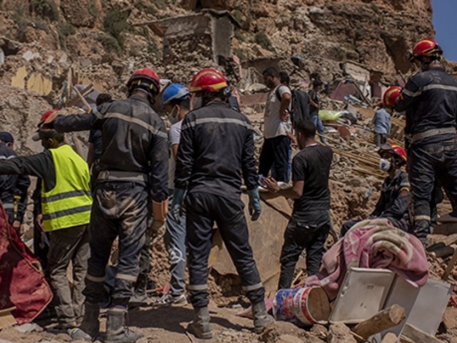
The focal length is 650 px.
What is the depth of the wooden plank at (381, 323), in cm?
403.1
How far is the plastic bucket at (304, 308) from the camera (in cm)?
434.8
